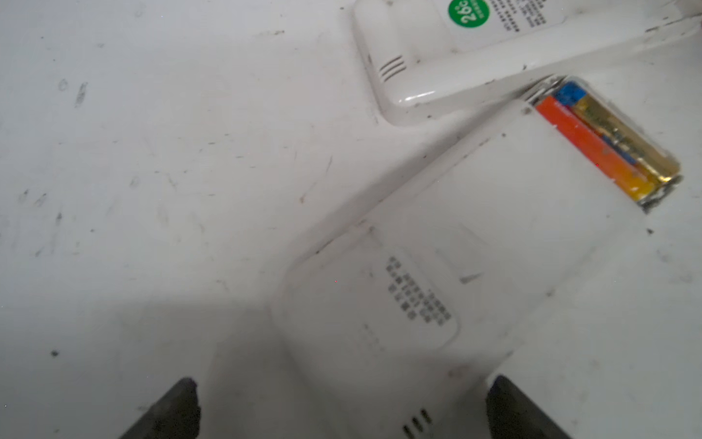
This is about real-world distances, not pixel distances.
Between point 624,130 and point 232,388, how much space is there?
0.147 m

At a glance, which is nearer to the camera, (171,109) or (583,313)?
(583,313)

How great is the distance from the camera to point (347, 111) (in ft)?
0.420

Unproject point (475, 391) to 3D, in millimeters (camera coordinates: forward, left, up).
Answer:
(103, -37, -48)

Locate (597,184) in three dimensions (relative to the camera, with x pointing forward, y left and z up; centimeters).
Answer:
(10.3, -7.5, 1.0)

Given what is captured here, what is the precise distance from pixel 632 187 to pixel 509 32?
6.2cm

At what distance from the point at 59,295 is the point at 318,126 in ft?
0.351

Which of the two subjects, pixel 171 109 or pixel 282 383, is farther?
pixel 171 109

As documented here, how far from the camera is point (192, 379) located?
0.339 ft

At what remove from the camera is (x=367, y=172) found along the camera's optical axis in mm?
121

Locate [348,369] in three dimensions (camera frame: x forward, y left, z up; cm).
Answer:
(9.1, 0.1, -3.8)

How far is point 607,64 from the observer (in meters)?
0.128

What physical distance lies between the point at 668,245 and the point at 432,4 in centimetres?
11.2

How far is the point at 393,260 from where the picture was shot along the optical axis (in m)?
0.099

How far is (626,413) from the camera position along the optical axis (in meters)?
0.100

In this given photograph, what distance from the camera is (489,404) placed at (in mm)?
98

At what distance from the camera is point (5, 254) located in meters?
0.115

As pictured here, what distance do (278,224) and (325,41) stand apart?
77mm

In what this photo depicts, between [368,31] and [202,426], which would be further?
[368,31]

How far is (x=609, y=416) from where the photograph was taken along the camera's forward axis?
0.100 metres

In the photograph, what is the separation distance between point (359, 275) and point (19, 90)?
16.6cm
